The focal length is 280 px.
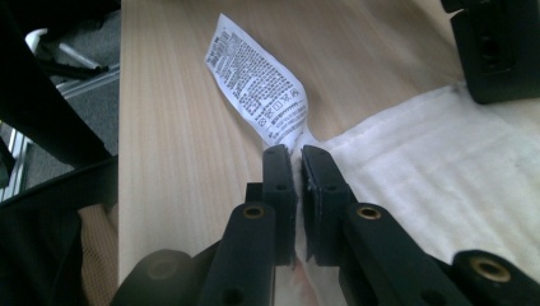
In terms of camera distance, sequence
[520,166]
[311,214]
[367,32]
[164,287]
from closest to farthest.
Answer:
[164,287]
[311,214]
[520,166]
[367,32]

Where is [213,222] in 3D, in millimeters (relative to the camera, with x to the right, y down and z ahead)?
(-24, 30, 118)

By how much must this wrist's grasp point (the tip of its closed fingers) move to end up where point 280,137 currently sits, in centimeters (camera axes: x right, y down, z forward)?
(-0.4, -1.3, 0.8)

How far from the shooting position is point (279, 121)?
12.5 cm

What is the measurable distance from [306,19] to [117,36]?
143.6 cm

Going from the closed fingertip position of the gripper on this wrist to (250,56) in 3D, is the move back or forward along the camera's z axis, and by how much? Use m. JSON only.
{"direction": "forward", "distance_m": 0.032}

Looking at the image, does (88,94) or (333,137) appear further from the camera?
(88,94)

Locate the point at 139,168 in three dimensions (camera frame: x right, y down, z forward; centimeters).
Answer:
(-6.5, 0.8, 13.9)

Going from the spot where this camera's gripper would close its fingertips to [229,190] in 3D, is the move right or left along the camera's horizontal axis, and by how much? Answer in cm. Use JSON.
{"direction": "left", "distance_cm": 2.7}

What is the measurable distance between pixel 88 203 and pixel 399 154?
1.049 feet

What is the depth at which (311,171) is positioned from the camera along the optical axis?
85mm

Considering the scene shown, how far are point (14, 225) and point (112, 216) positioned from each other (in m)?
0.068

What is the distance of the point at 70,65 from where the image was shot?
45.38 inches

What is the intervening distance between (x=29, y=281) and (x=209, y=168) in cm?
16.2

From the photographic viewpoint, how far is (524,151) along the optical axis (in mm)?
108

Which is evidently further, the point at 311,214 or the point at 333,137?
the point at 333,137

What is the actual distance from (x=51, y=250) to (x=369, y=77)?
0.825ft

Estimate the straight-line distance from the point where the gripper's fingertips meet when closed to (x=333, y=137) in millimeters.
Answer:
28

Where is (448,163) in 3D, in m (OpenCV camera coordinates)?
(0.072, 0.005, 0.111)

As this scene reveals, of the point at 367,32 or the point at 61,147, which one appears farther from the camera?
the point at 61,147

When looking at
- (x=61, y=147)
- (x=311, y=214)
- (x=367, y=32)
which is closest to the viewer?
(x=311, y=214)

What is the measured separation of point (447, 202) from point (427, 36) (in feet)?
0.293

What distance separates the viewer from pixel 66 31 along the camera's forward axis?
4.501 ft

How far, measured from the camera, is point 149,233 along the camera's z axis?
0.121 meters

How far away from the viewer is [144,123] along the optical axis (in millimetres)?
152

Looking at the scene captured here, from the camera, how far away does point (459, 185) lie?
0.349 ft

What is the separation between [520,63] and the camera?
0.097 meters
